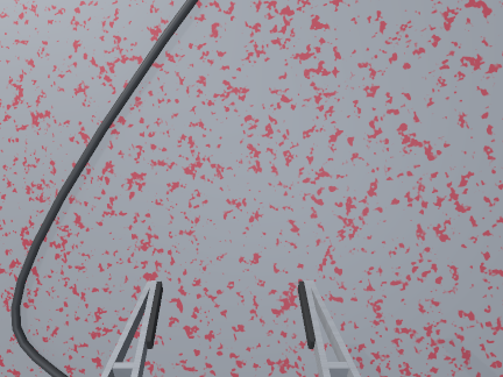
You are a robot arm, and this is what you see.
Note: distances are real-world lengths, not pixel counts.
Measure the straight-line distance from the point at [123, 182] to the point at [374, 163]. about 11.7 centimetres
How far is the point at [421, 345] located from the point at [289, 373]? about 6.0 centimetres
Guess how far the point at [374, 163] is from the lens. about 18.2 centimetres
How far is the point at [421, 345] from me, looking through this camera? about 18.1 centimetres
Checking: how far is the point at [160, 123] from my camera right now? about 19.2 centimetres
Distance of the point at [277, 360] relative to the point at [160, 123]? about 12.4 centimetres
